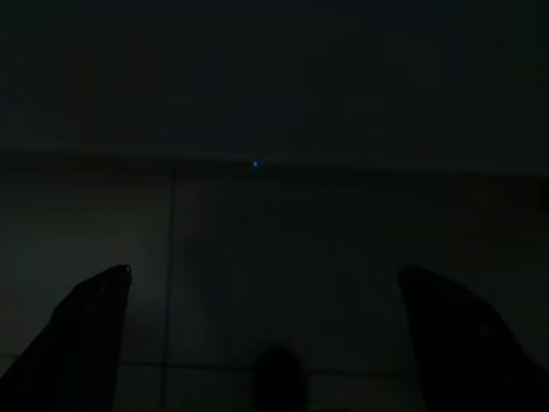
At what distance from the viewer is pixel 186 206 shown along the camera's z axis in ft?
2.018

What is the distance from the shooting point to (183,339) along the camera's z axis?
23.15 inches

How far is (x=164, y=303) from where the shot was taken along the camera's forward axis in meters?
0.594

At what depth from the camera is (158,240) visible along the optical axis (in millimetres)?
606

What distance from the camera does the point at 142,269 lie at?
1.963 ft

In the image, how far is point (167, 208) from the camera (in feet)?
2.012
